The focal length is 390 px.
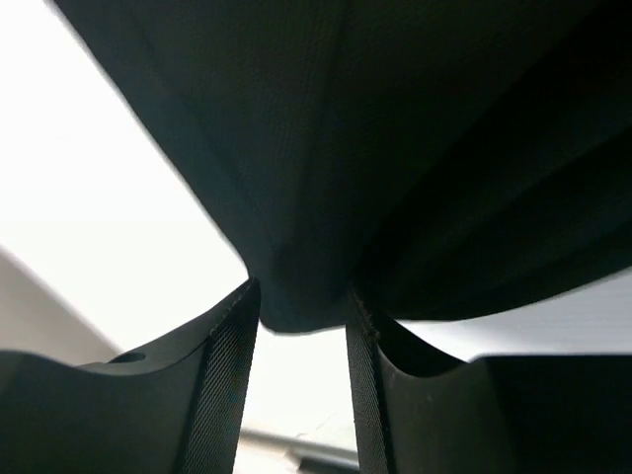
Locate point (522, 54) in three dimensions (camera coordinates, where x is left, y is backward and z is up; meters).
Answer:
(-0.046, -0.085, 0.041)

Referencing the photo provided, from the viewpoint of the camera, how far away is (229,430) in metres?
0.097

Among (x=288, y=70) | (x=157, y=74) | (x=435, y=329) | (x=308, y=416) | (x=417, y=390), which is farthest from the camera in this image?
(x=308, y=416)

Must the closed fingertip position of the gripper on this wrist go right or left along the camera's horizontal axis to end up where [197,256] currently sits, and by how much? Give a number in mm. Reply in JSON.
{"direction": "left", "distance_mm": 53}

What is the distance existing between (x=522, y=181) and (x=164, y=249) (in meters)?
0.171

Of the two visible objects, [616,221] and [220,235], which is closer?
[616,221]

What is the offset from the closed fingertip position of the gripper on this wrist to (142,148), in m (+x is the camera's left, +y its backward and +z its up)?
(0.065, -0.009, 0.055)

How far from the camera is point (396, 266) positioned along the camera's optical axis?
0.132m

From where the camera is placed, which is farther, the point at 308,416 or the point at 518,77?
the point at 308,416

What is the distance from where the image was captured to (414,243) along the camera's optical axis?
125mm

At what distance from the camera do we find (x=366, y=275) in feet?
0.462

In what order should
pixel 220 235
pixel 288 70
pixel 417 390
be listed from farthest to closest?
pixel 220 235 > pixel 288 70 > pixel 417 390

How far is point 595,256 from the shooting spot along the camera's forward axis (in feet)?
0.347

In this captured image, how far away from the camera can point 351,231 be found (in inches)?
5.31

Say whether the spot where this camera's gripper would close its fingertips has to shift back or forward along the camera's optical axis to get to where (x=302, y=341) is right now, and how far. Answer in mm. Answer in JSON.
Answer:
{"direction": "forward", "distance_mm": 56}

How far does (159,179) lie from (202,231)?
0.098 ft

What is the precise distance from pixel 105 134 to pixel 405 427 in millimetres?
165

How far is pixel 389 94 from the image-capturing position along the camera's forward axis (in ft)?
0.337

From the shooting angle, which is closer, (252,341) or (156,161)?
(252,341)

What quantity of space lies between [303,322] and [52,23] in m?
0.146

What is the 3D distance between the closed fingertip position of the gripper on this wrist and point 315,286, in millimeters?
7

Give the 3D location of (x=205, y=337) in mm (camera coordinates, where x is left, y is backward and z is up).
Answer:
(25, -88, -22)

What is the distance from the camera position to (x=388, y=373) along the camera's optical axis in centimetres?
6.1

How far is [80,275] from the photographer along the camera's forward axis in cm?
28.3

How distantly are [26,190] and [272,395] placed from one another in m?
0.206

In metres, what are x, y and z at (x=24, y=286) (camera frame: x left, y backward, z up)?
(0.281, -0.369, -0.044)

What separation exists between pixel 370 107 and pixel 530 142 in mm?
42
